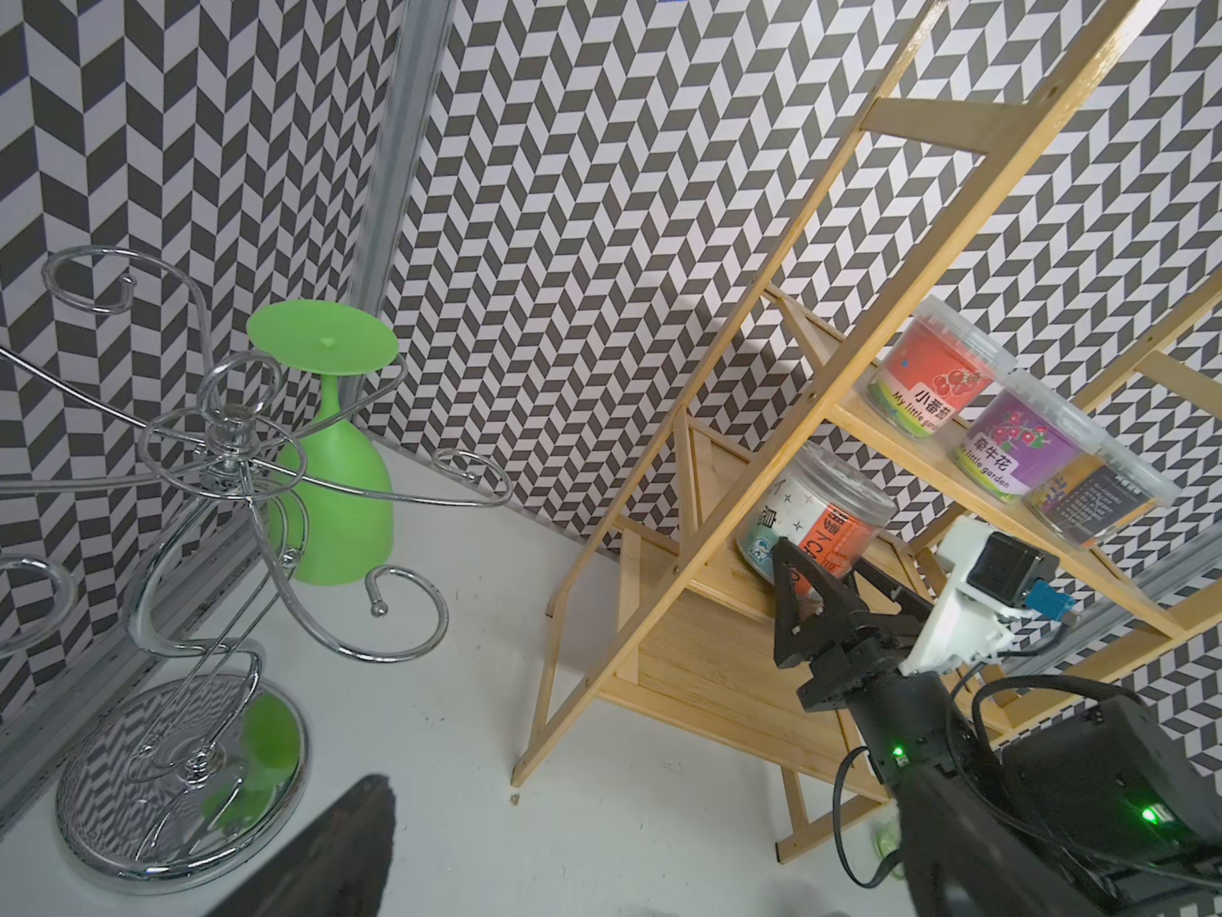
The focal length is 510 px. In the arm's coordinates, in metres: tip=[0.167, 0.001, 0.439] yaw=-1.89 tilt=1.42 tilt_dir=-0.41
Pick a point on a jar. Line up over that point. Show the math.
Jar: pixel (946, 361)
Spot straight below the gripper: below the picture
Gap right in the picture ≈ 0.177 m
Gap up in the picture ≈ 0.241 m
Picture right, in the arm's axes = (cos(yaw), sin(yaw)) = (cos(-1.89), sin(-1.89)) = (-0.314, -0.949)
Picture up, in the arm's axes = (-sin(yaw), cos(yaw)) = (0.949, -0.314)
Move = gap right × picture right + gap up × picture up = 0.177 × (-0.314, -0.949) + 0.241 × (0.949, -0.314) = (0.173, -0.244) m
Goal = tip + move = (0.167, 0.001) + (0.173, -0.244) = (0.340, -0.243) m
Distance to move = √(0.173² + (-0.244)²) = 0.299 m
Lined up before moving (within 0.02 m)? 0.299 ≥ 0.02, so no
